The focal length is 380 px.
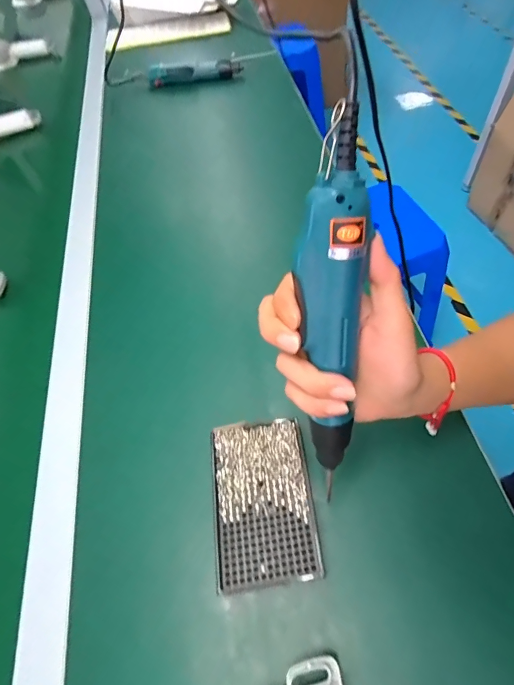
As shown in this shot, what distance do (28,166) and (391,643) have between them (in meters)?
1.564

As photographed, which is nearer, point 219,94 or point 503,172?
point 219,94

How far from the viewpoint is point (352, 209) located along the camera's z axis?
0.198 m

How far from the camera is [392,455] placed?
0.377m

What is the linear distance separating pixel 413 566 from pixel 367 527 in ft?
0.169

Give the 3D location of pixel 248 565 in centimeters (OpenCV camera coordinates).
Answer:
(-0.5, 18.7, 33.7)

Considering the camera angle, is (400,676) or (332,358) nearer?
(332,358)

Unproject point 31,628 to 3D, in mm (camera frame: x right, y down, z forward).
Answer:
(-181, 232, 341)

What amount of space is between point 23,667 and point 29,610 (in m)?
0.036

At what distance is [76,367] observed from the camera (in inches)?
19.11

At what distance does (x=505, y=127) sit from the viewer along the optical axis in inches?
41.52

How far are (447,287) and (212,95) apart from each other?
36.96 inches

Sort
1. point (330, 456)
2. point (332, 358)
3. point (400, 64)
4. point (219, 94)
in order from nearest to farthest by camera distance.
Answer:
point (332, 358) → point (330, 456) → point (219, 94) → point (400, 64)

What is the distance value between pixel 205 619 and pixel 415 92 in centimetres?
249.2

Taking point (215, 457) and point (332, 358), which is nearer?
point (332, 358)

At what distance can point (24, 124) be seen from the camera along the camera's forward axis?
2.586 ft

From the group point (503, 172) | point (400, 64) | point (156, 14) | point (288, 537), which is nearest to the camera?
point (288, 537)

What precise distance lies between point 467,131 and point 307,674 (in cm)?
208.4

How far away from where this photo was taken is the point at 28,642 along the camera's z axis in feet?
1.107

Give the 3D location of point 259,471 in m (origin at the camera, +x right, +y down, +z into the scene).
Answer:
(0.004, 0.122, 0.374)

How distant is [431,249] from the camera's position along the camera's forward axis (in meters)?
0.871

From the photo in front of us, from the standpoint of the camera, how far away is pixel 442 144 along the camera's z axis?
1.709m

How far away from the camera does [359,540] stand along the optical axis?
35.4 centimetres
